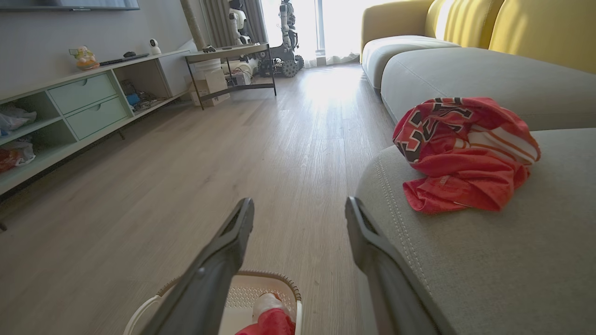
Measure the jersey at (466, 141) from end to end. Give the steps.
Real size ≈ 13.3 cm
Opposite edges: (464, 97), (470, 207)
Size in the image = √((470 − 464)² + (207 − 97)²) = 110 px
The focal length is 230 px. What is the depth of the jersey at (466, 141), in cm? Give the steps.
Depth = focal length × real size / size in the image = 230 × 13.3 / 110 = 27.8 cm
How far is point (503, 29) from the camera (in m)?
1.224
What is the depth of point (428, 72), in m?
0.934
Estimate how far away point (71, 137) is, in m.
1.347
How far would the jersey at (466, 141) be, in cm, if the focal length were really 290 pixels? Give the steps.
Depth = focal length × real size / size in the image = 290 × 13.3 / 110 = 35.1 cm
